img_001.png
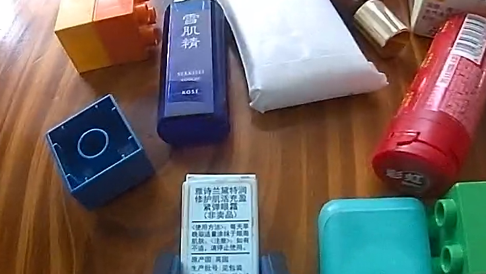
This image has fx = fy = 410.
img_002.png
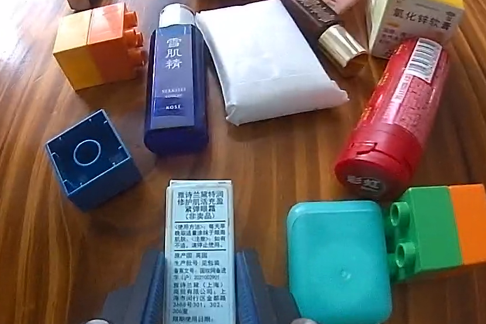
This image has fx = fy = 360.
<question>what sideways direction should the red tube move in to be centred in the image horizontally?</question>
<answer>left</answer>
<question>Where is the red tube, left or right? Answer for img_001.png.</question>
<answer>right</answer>
